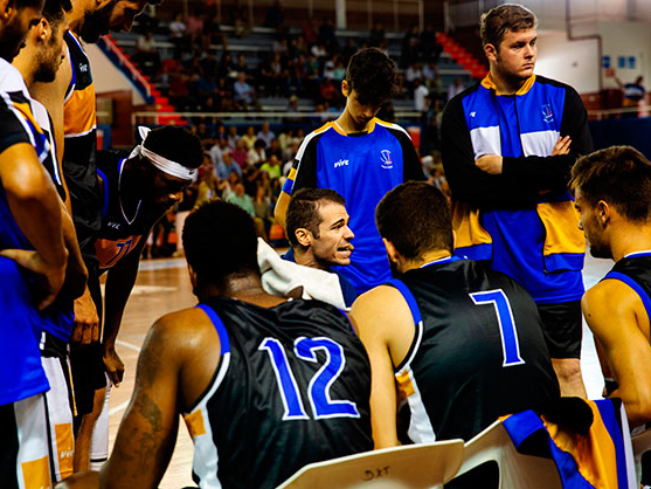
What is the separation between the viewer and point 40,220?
1.88 meters

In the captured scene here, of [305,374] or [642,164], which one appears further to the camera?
[642,164]

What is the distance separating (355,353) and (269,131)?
58.4 feet

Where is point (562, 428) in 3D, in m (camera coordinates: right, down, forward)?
(0.61, 0.47, 2.14)

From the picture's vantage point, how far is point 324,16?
88.8 ft

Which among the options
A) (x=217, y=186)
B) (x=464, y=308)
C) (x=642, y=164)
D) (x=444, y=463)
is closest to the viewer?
(x=444, y=463)

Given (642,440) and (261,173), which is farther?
(261,173)

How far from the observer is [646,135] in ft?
67.7

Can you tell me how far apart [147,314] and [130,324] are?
65 centimetres

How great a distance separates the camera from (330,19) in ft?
88.9

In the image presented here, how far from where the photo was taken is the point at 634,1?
28453 millimetres

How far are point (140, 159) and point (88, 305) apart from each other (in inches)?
28.4

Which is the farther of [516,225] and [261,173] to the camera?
[261,173]

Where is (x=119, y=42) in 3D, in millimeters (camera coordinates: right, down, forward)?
(-5421, -5313, 21856)

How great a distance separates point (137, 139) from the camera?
363 centimetres

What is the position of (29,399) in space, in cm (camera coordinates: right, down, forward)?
(-71, 37, 198)

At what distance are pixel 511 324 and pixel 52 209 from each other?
128 centimetres

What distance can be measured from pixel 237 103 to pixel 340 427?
19.1m

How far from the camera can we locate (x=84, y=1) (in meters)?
2.93

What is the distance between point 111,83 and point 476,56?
1363 cm

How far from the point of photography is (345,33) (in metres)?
26.1

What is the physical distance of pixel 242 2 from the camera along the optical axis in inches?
977

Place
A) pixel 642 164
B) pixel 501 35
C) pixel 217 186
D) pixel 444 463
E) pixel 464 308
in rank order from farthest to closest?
pixel 217 186
pixel 501 35
pixel 642 164
pixel 464 308
pixel 444 463
